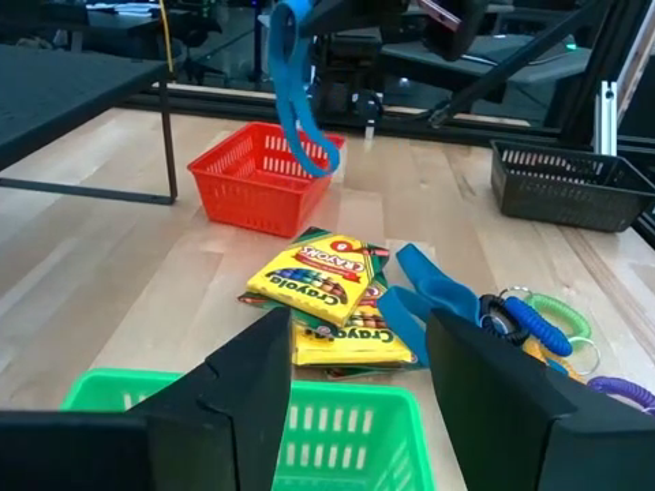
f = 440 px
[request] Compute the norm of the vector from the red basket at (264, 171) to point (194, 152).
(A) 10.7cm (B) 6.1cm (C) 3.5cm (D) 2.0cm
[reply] A
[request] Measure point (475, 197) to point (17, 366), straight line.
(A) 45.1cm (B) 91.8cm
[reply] A
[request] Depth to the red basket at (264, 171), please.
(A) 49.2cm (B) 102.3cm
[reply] A
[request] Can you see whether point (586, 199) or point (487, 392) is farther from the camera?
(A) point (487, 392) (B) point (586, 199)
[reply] B
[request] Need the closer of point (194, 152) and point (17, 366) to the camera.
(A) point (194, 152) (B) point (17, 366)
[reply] B
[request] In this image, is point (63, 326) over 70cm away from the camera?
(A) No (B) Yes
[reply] A
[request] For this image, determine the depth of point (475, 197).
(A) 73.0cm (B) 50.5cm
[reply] B
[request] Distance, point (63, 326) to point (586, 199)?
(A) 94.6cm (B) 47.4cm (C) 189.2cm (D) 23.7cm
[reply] B
